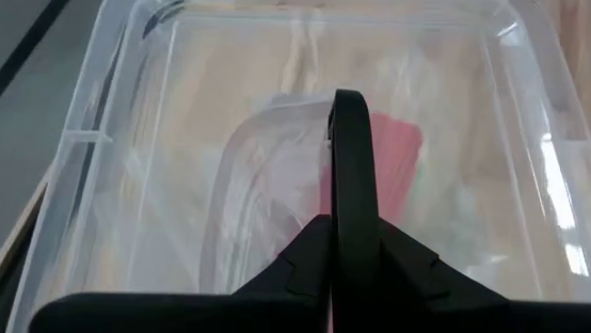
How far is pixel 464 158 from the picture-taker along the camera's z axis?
1.006 ft

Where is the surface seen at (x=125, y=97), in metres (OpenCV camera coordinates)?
(-0.164, -0.066, 0.338)

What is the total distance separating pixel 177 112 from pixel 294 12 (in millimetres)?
166

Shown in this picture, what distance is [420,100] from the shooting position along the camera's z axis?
33.0 cm

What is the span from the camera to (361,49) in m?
0.354

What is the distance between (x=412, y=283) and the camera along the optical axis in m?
0.063

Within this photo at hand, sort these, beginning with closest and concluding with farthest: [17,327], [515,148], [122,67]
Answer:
[17,327] → [515,148] → [122,67]

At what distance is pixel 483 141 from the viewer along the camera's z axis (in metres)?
0.312

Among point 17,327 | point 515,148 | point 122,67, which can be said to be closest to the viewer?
point 17,327

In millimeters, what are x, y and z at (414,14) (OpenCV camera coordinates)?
(129, -164, 369)

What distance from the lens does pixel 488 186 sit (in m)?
0.296

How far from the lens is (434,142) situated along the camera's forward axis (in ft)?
1.029

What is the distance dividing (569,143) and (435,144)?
123 millimetres

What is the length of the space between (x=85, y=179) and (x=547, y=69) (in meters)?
0.455

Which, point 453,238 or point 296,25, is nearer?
point 453,238

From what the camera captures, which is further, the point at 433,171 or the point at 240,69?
the point at 240,69

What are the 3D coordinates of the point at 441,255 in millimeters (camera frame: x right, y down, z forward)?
(120, 73, 277)

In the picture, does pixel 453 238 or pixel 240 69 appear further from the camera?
pixel 240 69

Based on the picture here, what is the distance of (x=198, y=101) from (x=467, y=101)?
10.22 inches

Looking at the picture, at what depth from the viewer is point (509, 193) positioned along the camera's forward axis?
29.3 cm

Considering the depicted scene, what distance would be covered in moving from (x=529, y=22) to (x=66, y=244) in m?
0.497

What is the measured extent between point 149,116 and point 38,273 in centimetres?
15.9

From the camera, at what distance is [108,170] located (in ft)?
1.029
